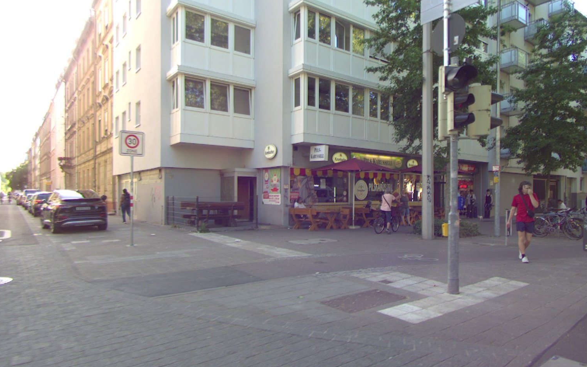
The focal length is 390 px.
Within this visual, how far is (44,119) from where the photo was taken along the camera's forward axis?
7203 cm

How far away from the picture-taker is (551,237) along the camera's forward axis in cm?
1267

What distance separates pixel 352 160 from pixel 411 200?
6.96m

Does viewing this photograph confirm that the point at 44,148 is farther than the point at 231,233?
Yes

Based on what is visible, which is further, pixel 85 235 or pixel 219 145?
pixel 219 145

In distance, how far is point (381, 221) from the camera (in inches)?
567

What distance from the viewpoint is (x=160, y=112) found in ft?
54.7

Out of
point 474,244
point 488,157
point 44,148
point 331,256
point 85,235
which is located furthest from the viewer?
point 44,148

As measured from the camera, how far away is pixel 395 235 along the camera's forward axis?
12940 mm

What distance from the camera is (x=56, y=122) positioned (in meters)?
55.5

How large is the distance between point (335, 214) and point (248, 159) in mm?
5130

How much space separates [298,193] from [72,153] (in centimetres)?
3509

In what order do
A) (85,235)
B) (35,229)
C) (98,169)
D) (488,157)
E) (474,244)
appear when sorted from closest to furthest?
(474,244), (85,235), (35,229), (488,157), (98,169)

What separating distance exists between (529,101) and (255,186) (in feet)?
61.5

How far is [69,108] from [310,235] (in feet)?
137

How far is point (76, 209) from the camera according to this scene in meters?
16.1

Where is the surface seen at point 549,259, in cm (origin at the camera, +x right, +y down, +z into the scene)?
(565, 161, 830)

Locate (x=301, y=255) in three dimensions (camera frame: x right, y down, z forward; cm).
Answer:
(19, 161, 889)

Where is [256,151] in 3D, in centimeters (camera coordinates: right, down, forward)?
(-171, -139, 1771)

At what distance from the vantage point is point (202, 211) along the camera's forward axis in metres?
15.4

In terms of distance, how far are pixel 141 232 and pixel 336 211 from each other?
8414 mm

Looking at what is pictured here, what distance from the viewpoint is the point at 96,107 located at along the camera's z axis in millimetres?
29865

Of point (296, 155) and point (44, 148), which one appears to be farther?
point (44, 148)
